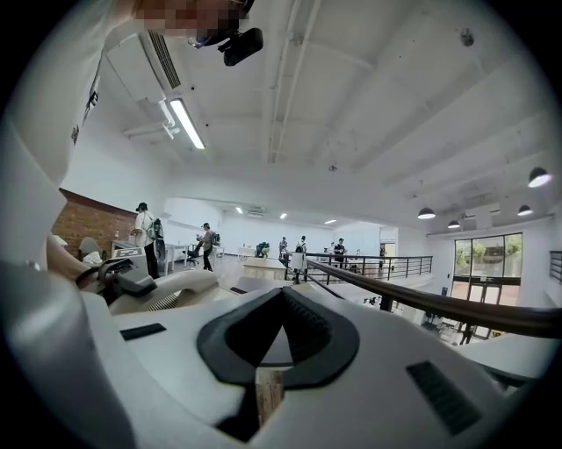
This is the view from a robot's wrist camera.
How much is the distance from the surface at <215, 217> to the surface at <323, 113>?
Answer: 5.51 meters
If you measured straight from the surface at <393, 281> to the surface at <177, 204> with a ruler, what would you get?
Answer: 8.25 meters
The surface at <393, 281> further away than the surface at <346, 226>?
Answer: nope
What's the camera's distance to the surface at <323, 113>?
Answer: 2.12 meters
Quick one: depth of the surface at <241, 198>?
Answer: 3.54 meters
